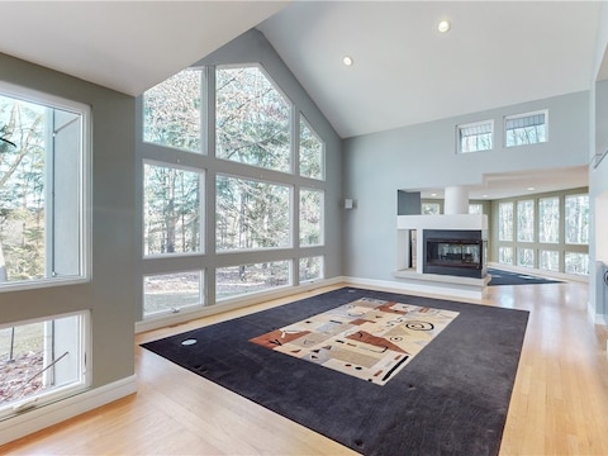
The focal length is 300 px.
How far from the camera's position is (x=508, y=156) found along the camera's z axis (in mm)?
4920

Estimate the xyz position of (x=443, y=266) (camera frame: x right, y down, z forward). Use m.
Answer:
(2.91, 0.80, 5.79)

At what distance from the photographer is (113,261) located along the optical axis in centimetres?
255

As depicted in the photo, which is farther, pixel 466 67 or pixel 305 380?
pixel 466 67

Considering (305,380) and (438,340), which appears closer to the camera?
(305,380)

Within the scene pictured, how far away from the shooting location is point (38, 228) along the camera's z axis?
2.42m

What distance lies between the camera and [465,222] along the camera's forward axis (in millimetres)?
5444

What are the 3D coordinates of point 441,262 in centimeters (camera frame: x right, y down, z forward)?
(292, 73, 591)

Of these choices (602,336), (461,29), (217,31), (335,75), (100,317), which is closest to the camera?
(217,31)

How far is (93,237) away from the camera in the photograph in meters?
2.44

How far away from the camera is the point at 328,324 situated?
404cm

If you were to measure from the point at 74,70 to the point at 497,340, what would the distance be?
4.69 metres

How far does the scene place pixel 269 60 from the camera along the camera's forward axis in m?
5.80

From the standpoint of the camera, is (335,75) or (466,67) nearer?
(466,67)

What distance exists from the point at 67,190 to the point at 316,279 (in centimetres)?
500

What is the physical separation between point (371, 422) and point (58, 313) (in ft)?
7.58

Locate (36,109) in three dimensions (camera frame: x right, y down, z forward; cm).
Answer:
(-188, -85, 239)

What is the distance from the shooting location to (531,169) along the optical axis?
4694mm

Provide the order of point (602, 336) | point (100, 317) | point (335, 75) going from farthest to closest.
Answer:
point (335, 75), point (602, 336), point (100, 317)

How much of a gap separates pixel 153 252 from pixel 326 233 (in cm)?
364

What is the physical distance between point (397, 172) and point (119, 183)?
527 centimetres

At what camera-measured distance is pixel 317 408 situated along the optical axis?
2.21 m

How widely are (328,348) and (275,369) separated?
0.66 meters
